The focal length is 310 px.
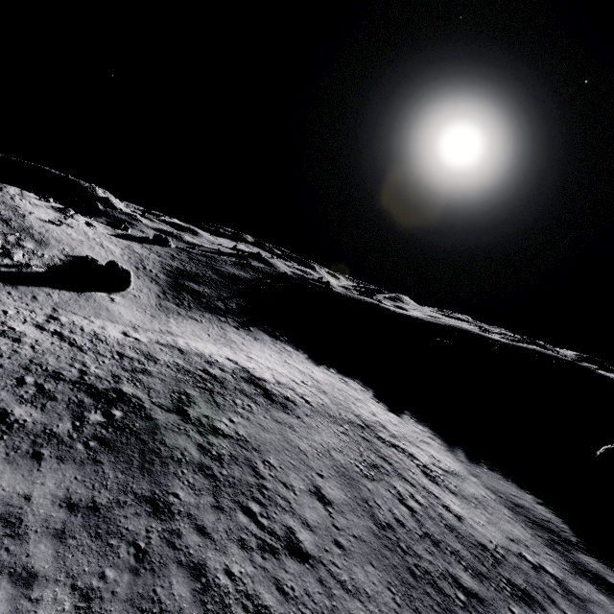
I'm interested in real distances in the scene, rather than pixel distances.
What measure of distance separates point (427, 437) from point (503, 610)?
12954 mm

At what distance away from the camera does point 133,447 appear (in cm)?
1295

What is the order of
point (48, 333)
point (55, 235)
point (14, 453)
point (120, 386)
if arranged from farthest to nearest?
point (55, 235) > point (48, 333) > point (120, 386) > point (14, 453)

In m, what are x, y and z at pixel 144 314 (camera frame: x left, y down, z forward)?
(15.56, 0.69, 29.38)

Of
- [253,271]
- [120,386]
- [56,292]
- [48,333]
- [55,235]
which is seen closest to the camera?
[120,386]

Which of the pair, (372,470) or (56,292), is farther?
(56,292)

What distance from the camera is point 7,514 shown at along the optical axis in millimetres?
9031

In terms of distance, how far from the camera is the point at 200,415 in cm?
1641

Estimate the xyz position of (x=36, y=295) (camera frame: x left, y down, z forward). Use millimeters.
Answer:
(20989, -857, 23859)

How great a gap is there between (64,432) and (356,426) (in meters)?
16.5

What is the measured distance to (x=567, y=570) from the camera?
1560cm

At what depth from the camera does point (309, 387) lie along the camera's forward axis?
84.1 ft

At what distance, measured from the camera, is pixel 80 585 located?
808 cm

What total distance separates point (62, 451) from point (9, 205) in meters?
35.9

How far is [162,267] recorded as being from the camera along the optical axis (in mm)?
44375

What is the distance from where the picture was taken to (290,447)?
54.0 feet

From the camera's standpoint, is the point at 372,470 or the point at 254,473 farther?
the point at 372,470

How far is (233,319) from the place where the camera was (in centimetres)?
3806

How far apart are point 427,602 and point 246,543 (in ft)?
22.5

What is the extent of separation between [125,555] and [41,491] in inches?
144

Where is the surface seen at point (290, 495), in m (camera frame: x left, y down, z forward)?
(0.73, 8.22, 13.38)

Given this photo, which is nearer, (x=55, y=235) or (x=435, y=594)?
(x=435, y=594)

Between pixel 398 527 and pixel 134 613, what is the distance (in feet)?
35.0
